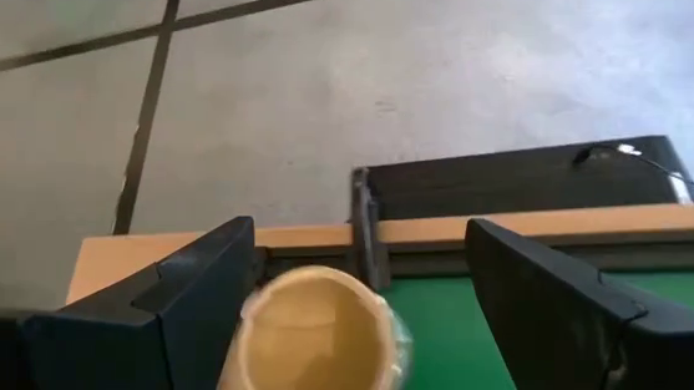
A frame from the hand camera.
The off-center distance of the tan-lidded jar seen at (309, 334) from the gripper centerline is 1.4 centimetres left.
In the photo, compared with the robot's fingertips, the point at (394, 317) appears lower.
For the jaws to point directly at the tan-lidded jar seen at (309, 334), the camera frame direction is down.
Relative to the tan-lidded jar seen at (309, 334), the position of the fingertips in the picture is higher.
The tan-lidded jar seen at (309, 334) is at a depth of 14.6 centimetres.
